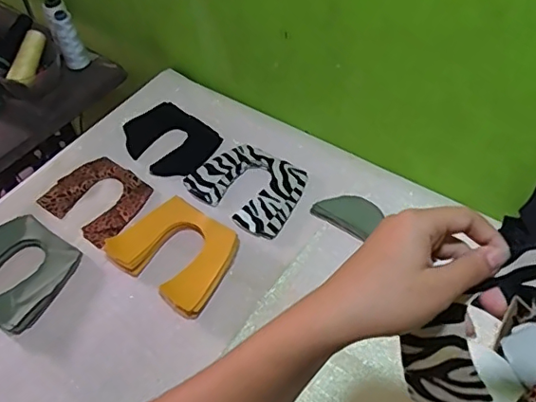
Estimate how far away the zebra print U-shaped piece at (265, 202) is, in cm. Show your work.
Opposite edges: (187, 174), (283, 229)
Physical size ≈ 16.2 cm
Size in pixels = √((283 - 187)² + (229 - 174)²) = 111 px
Focal length ≈ 540 px
Distance from the camera = focal length × physical size / size in pixels = 540 × 16.2 / 111 = 78.8 cm
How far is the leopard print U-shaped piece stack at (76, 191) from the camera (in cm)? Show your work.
Opposite edges: (59, 179), (123, 229)
Physical size ≈ 12.1 cm
Size in pixels = √((123 - 59)² + (229 - 179)²) = 81 px
Distance from the camera = focal length × physical size / size in pixels = 540 × 12.1 / 81 = 80.7 cm
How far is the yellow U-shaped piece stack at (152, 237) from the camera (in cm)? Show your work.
Opposite edges: (108, 238), (203, 309)
Physical size ≈ 15.8 cm
Size in pixels = √((203 - 108)² + (309 - 238)²) = 119 px
Distance from the camera = focal length × physical size / size in pixels = 540 × 15.8 / 119 = 71.7 cm
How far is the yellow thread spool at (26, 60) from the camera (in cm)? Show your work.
Opposite edges: (40, 31), (17, 83)
Physical size ≈ 10.2 cm
Size in pixels = √((40 - 17)² + (83 - 31)²) = 57 px
Distance from the camera = focal length × physical size / size in pixels = 540 × 10.2 / 57 = 96.6 cm
